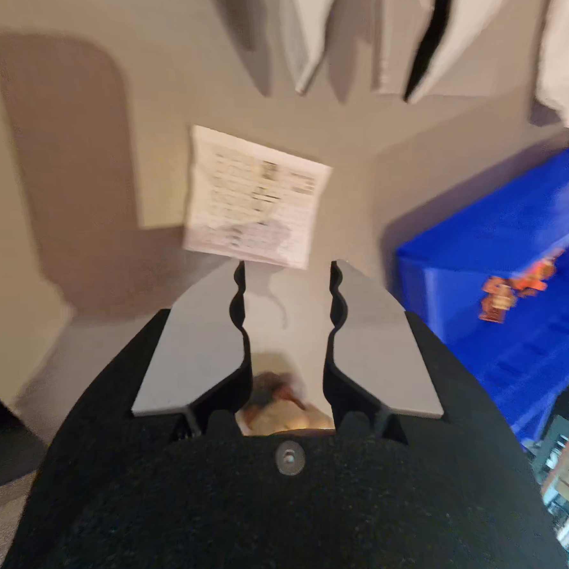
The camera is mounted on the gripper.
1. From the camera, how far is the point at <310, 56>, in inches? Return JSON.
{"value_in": 4.3}
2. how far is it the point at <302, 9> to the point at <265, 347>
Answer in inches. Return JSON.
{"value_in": 8.2}
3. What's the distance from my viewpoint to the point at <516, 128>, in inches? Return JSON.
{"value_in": 9.7}
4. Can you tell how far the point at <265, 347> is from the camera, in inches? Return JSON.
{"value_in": 9.0}
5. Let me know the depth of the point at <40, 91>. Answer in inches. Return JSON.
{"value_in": 4.7}
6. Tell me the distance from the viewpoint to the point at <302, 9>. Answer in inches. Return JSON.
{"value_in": 3.8}
